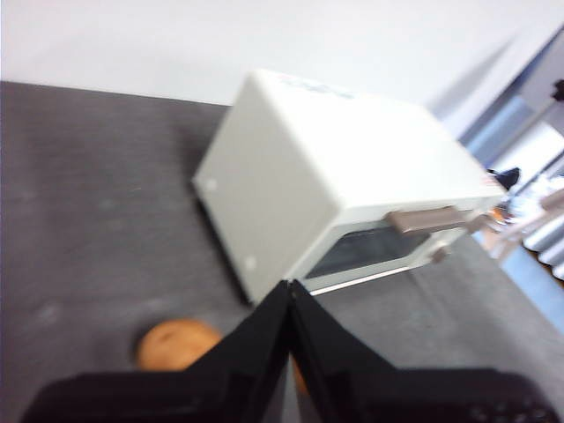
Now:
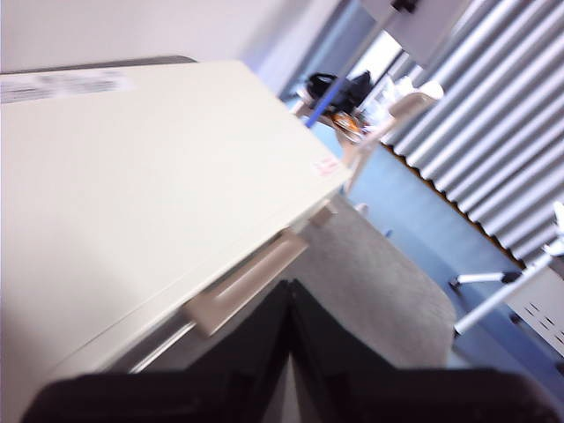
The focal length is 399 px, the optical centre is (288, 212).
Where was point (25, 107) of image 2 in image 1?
[313, 98]
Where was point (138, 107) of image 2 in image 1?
[364, 113]
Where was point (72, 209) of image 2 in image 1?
[337, 145]
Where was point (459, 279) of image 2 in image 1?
out of view
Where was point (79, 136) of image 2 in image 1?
[337, 117]
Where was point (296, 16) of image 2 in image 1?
[458, 102]
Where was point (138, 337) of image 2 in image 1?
[369, 208]
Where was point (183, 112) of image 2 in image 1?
[388, 123]
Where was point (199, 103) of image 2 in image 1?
[397, 122]
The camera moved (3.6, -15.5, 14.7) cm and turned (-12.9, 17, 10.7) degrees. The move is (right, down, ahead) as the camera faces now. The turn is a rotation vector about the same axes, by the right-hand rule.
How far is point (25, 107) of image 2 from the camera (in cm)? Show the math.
Match in image 1: (313, 98)
Lens distortion: small
Corrected for the turn = (313, 98) rotated by (12.9, -17, -10.7) degrees = (155, -5)
Parallax in x = 155 - 25 = 130 px
Pixels from centre = 155 - 288 = -133 px
Depth = (focal length × move right - pixels from centre × move ahead) / parallax = (399 × 3.6 - (-133) × 14.7) / 130 = (1436.4 - (-1955.1)) / 130 = 3391.5 / 130 = 26.1 cm
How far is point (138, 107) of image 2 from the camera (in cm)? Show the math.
Match in image 1: (364, 113)
Lens distortion: small
Corrected for the turn = (364, 113) rotated by (12.9, -17, -10.7) degrees = (216, 9)
Parallax in y = 9 - 107 = -98 px
Pixels from centre = 9 - 212 = -203 px
Depth = (focal length × move down - pixels from centre × move ahead) / parallax = (399 × (-15.5) - (-203) × 14.7) / (-98) = (-6184.5 - (-2984.1)) / (-98) = -3200.4 / (-98) = 32.7 cm
